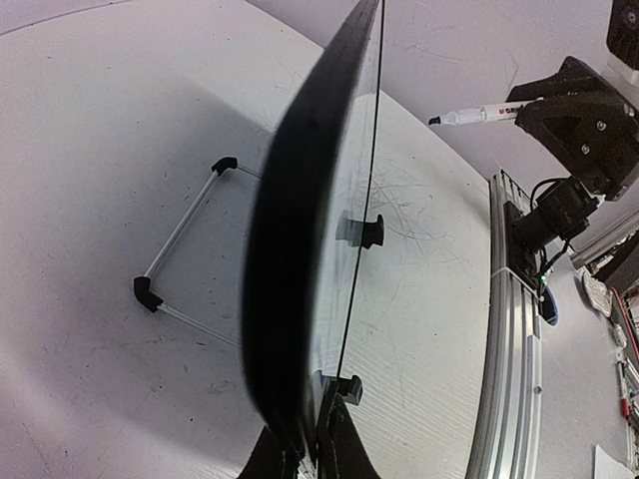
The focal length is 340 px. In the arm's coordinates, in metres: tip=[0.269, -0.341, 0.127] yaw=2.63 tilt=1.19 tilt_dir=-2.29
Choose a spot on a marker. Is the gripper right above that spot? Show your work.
Marker: at (497, 112)
Going straight down, the gripper lands at: (219, 434)
Error right in the image ≈ 0.090 m
Error up in the image ≈ 0.146 m
Image right, in the arm's axes = (cos(yaw), sin(yaw)) = (cos(2.63), sin(2.63)) = (-0.872, 0.490)
Image up, in the arm's axes = (-sin(yaw), cos(yaw)) = (-0.490, -0.872)
Move = error right × image right + error up × image up = 0.090 × (-0.872, 0.490) + 0.146 × (-0.490, -0.872) = (-0.150, -0.083) m
Goal = tip + move = (0.269, -0.341) + (-0.150, -0.083) = (0.119, -0.424) m
Distance to move = √((-0.150)² + (-0.083)²) = 0.171 m
Lined up (within 0.02 m)? 0.171 ≥ 0.02, so no
